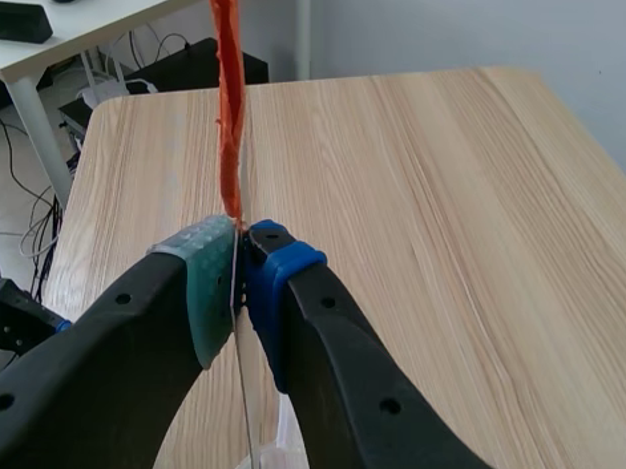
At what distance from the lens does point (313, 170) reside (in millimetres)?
600

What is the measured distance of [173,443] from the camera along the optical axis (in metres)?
0.38

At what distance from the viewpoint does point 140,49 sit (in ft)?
5.05

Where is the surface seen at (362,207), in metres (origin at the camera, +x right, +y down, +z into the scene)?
(0.052, -0.028, 0.558)

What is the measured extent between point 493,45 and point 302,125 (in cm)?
46.1

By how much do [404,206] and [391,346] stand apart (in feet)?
0.57

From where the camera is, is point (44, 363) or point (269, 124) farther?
point (269, 124)

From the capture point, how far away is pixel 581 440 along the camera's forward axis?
0.38 meters

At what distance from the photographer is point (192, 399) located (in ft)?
1.32

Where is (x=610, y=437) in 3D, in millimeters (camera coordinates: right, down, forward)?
(216, 148, 385)

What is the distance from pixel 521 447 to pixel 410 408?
36.9 centimetres

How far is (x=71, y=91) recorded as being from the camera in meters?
2.06

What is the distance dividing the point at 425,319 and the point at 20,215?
1.53 meters

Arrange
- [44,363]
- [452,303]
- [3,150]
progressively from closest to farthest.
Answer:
[44,363]
[452,303]
[3,150]

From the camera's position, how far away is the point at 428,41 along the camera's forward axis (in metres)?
1.03

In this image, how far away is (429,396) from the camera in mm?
407

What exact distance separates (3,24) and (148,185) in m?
0.47

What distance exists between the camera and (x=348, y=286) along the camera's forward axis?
0.48 m

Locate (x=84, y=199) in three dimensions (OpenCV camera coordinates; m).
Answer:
(-0.254, -0.038, 0.566)

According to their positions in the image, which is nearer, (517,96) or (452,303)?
(452,303)

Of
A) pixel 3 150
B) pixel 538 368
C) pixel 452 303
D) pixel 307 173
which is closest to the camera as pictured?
pixel 538 368

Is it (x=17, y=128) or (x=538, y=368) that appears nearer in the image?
(x=538, y=368)

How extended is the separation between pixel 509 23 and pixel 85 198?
28.63 inches
